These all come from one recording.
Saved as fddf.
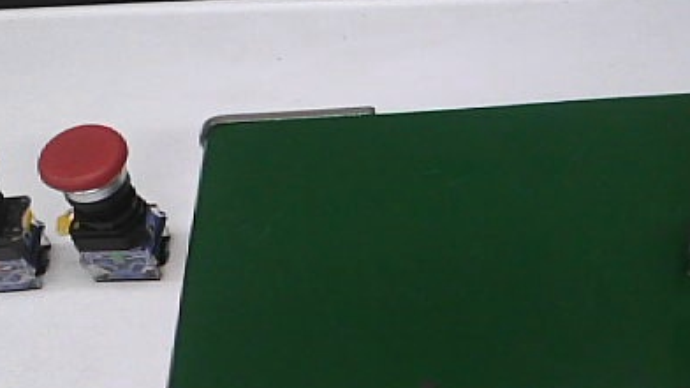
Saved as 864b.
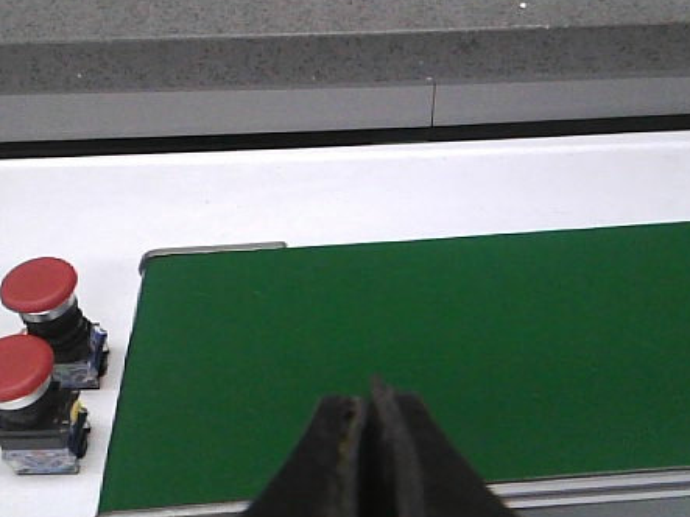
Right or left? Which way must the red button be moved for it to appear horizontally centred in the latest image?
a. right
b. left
a.
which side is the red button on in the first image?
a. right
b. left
b.
